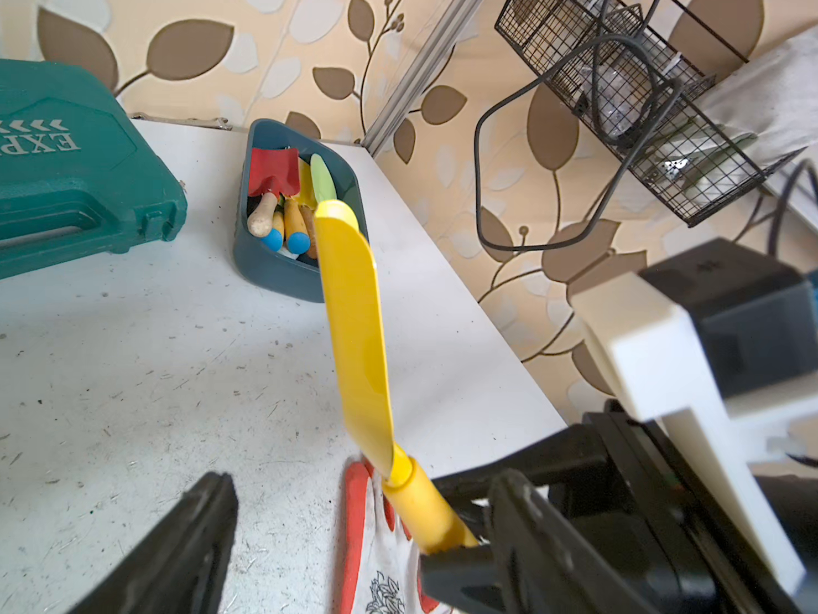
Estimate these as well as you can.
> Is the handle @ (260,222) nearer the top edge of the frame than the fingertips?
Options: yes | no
yes
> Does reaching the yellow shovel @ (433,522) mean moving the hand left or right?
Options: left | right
right
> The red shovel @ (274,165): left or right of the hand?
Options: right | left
left
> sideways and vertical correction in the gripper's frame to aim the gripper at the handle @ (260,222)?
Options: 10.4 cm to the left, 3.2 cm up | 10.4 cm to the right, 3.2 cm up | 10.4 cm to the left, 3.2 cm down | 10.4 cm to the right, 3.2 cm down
10.4 cm to the left, 3.2 cm down
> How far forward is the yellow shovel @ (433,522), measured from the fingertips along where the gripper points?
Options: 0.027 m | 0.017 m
0.027 m
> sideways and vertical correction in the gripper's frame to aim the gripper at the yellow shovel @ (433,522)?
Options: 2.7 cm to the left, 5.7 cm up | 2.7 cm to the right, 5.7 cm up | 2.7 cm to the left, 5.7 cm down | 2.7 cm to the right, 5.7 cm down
2.7 cm to the right, 5.7 cm down
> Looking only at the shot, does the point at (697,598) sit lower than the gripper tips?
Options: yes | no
yes
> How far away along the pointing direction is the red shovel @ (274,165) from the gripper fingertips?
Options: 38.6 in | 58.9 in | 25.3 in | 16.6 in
16.6 in
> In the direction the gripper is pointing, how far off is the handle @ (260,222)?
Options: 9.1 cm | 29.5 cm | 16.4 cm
29.5 cm
